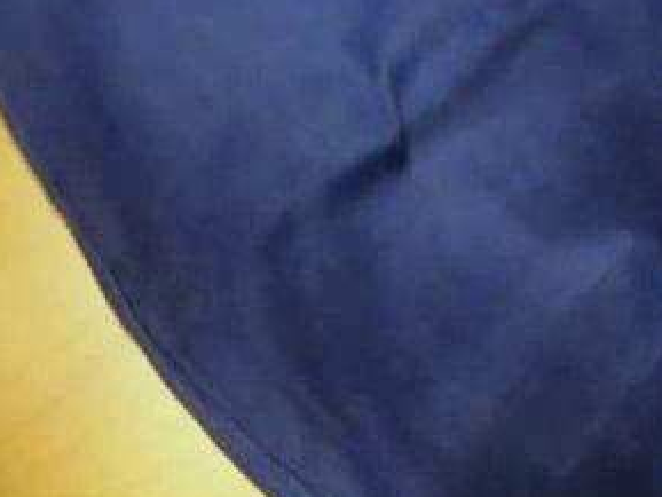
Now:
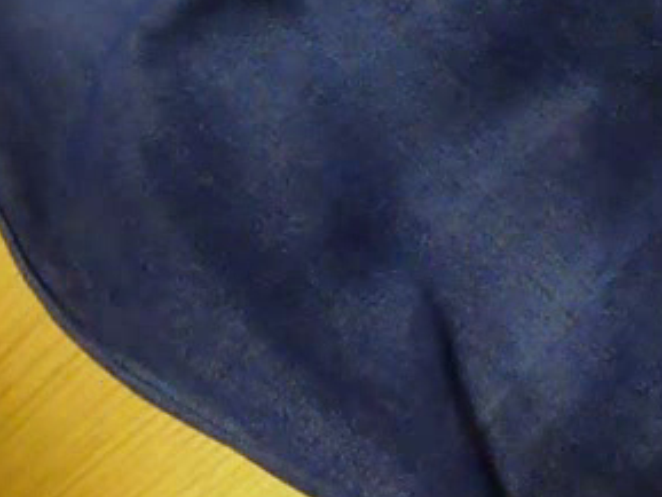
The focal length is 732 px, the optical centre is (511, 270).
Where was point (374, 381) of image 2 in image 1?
[491, 423]
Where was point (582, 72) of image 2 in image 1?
[623, 227]
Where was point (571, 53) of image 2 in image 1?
[620, 197]
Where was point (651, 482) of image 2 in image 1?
out of view
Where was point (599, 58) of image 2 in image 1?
[638, 202]
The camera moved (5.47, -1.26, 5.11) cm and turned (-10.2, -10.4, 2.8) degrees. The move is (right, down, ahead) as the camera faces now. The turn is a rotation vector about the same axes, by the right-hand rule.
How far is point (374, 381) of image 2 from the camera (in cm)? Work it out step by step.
In image 1: (491, 423)
Lens distortion: too large to triangulate
Estimated depth ≈ 13.2 cm
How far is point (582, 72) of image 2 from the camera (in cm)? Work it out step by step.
In image 1: (623, 227)
Lens distortion: too large to triangulate
Estimated depth ≈ 14.4 cm
